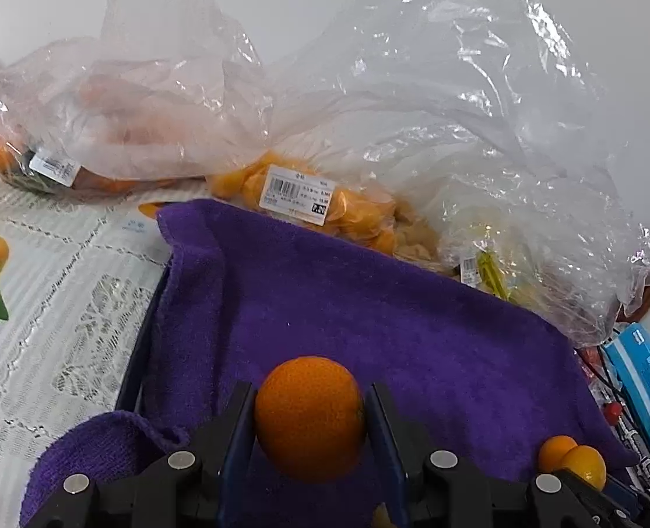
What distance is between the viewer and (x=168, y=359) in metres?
0.133

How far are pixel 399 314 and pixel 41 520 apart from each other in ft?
0.778

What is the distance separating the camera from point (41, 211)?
0.188m

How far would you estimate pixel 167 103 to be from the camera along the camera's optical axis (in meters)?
0.173

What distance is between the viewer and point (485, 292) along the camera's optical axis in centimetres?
27.1

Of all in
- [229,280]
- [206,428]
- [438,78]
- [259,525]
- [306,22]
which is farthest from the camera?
[306,22]

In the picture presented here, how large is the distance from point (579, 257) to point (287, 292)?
250 millimetres

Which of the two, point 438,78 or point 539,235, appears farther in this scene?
point 539,235

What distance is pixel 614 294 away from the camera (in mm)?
260

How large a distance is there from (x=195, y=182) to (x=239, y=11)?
0.618 feet

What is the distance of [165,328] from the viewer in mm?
137

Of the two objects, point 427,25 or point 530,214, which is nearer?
point 427,25

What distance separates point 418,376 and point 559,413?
0.492ft

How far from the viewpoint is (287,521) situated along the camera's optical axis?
0.369ft

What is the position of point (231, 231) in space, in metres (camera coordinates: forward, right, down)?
(0.207, -0.055, -0.020)

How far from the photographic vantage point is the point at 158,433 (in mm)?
93

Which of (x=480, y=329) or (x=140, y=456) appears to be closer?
(x=140, y=456)

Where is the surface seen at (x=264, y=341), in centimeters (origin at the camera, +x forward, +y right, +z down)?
(18.4, -3.2, 4.1)

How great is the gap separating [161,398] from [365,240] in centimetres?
21.1

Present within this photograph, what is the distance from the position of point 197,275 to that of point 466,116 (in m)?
0.137

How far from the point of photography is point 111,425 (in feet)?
0.274

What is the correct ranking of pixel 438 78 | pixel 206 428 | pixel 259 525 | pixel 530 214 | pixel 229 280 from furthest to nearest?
pixel 530 214, pixel 229 280, pixel 438 78, pixel 259 525, pixel 206 428

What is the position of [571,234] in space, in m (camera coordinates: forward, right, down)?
(0.239, 0.198, -0.029)
